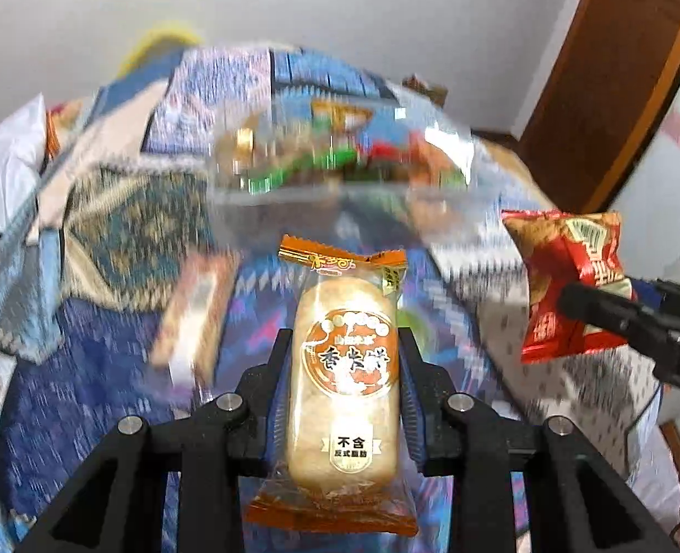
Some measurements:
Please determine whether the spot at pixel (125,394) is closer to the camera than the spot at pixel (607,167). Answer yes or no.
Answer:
Yes
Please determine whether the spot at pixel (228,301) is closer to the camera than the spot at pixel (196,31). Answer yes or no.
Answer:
Yes
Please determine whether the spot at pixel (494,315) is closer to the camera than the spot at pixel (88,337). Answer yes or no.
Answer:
No
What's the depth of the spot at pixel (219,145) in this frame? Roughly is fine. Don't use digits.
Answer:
Two hundred twenty millimetres
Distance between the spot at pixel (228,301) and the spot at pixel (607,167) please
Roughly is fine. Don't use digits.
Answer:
Two thousand thirty millimetres
